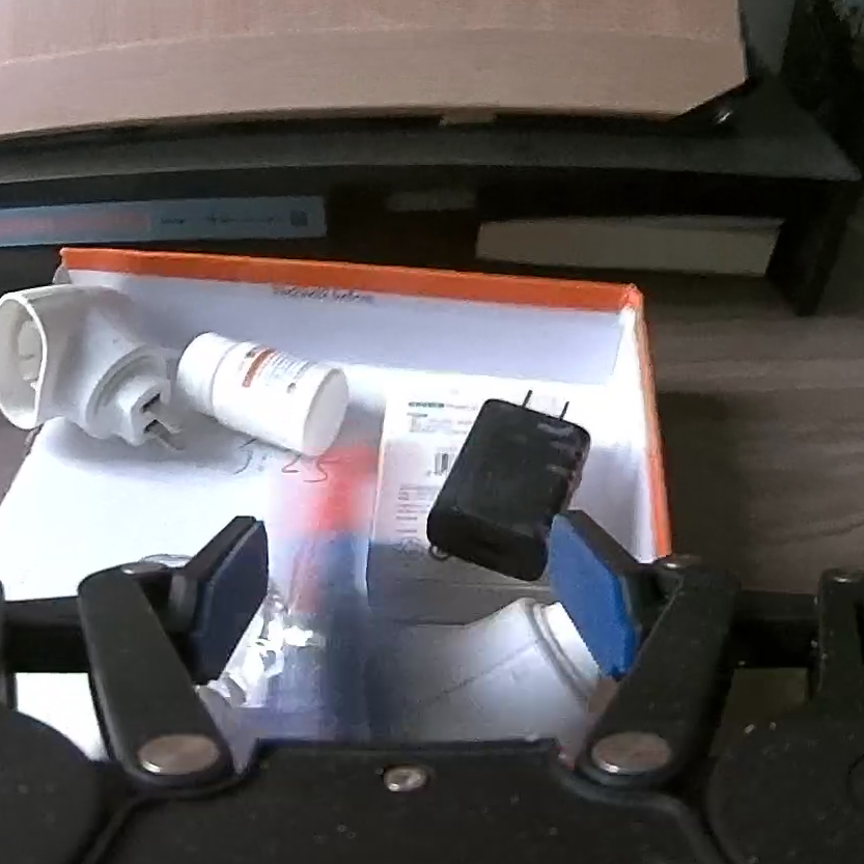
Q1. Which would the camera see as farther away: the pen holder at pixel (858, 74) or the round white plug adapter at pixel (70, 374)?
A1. That's the pen holder.

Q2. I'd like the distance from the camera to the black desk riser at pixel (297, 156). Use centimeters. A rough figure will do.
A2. Roughly 29 cm from the viewpoint.

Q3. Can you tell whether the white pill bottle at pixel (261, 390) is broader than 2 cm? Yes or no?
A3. yes

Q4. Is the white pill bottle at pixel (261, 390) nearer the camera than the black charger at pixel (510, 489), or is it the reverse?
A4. The black charger.

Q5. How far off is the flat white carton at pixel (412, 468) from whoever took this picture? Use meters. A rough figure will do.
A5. It's about 0.24 m away.

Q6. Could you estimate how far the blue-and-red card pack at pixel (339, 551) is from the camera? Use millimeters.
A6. It's about 237 mm away.

